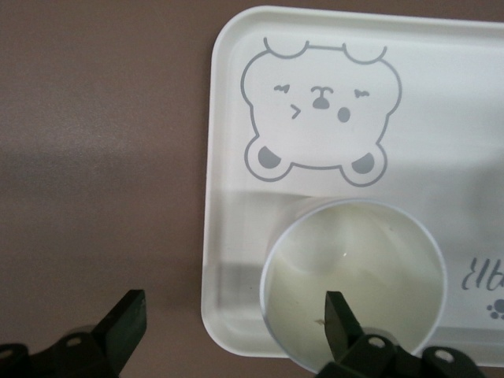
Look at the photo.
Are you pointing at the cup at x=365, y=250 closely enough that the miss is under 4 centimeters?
No
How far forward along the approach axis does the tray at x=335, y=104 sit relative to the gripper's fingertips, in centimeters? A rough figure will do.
4
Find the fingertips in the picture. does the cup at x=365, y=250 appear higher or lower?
Higher
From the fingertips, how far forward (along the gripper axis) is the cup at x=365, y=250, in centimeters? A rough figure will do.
4
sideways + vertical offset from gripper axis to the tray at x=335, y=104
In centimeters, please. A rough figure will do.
right: 6, up: 12
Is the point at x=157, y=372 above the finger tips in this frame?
No
